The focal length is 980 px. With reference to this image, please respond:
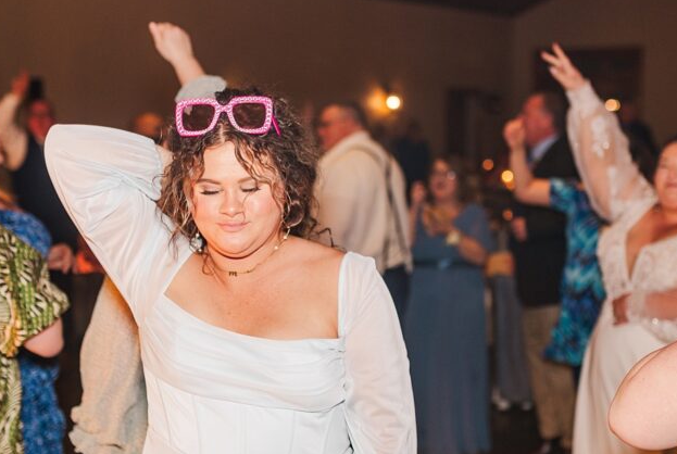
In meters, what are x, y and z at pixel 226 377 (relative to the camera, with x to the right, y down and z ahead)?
(-0.17, 0.23, 1.51)

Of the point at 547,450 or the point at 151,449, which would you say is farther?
the point at 547,450

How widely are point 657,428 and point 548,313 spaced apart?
3069mm

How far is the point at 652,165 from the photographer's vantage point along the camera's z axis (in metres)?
3.54

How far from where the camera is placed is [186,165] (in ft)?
5.10

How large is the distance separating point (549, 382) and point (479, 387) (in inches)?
12.5

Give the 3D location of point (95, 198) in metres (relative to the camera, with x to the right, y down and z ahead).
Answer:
(-0.41, -0.05, 1.67)

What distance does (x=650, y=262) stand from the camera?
291cm

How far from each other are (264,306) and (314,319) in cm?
9

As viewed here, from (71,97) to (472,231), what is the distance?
15.4 ft

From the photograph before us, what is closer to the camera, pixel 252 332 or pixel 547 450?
pixel 252 332

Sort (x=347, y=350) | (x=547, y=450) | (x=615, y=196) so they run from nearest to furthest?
(x=347, y=350) < (x=615, y=196) < (x=547, y=450)

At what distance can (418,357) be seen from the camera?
4443mm

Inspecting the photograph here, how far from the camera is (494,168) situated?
26.3 feet

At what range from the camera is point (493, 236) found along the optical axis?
570 cm

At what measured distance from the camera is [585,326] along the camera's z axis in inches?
147

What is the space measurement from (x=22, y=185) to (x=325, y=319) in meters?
3.86

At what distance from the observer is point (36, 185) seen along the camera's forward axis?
4971 mm

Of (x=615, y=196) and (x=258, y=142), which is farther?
(x=615, y=196)

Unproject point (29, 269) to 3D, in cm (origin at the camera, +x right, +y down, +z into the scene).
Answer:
(-64, 9, 207)

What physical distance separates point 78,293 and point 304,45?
6965mm

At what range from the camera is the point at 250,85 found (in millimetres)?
1626

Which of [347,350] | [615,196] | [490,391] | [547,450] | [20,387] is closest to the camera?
[347,350]
